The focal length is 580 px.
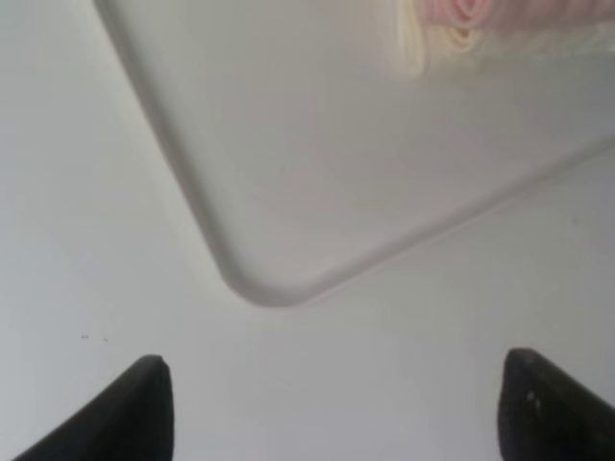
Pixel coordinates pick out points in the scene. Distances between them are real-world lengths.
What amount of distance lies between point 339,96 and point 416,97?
0.04 metres

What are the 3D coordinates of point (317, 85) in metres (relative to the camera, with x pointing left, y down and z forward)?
(-0.005, -0.070, 0.289)

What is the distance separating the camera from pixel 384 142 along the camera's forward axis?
11.80 inches

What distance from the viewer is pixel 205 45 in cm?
27.3

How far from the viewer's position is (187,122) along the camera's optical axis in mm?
273

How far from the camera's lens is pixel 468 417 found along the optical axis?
1.047 feet

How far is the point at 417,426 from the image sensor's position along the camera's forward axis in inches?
12.26

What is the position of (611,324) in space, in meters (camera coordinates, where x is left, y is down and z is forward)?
(-0.177, 0.056, 0.343)

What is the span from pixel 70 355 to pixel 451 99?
0.738 ft

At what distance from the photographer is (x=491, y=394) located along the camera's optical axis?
32.3 centimetres

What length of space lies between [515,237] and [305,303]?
12.4 centimetres

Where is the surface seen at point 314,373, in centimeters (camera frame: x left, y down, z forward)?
(-0.4, 7.3, 29.5)

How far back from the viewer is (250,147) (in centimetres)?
28.2

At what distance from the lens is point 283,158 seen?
0.939ft

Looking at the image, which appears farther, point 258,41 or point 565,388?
point 258,41

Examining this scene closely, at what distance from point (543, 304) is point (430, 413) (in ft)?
0.29

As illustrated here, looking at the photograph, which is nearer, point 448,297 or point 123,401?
point 123,401

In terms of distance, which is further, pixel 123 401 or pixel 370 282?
pixel 370 282

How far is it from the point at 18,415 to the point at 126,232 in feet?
0.30

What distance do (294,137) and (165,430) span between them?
198 millimetres

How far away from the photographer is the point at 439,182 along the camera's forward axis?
1.014 ft
